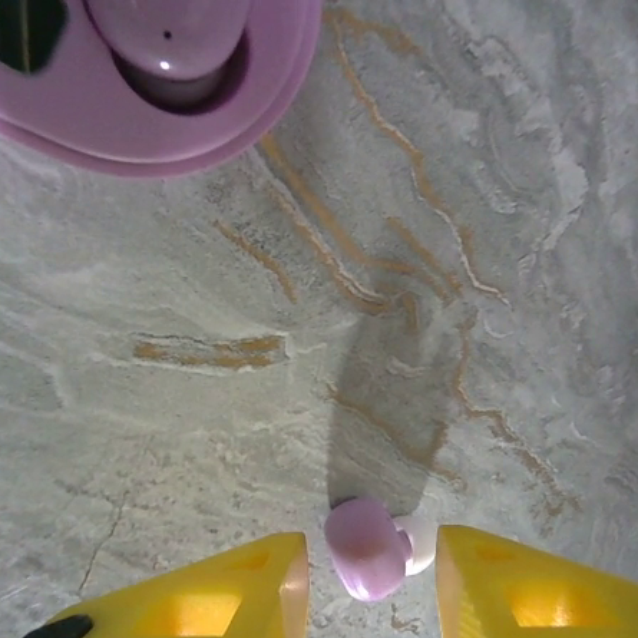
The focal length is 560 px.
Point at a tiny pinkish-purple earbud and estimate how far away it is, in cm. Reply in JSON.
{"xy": [363, 546], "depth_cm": 10.7}
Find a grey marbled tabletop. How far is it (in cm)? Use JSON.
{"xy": [554, 287], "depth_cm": 11.8}
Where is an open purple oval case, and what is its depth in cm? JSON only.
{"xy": [179, 86], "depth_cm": 5.8}
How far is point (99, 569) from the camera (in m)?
0.096
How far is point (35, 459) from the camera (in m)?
0.084
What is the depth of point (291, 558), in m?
0.079
